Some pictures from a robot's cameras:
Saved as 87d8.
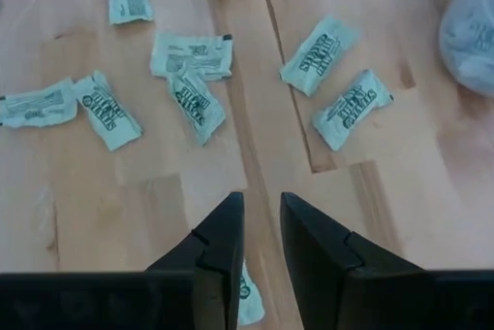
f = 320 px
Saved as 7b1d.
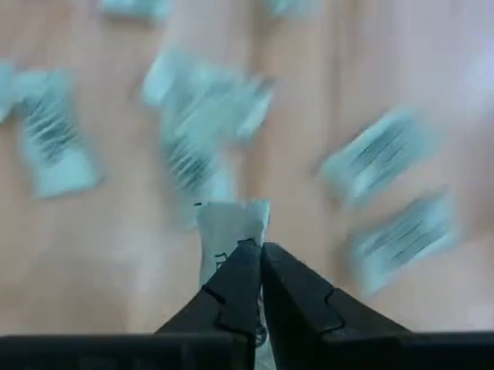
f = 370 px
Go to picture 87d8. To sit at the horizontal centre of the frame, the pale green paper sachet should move right.
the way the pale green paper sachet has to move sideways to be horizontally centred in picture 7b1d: left.
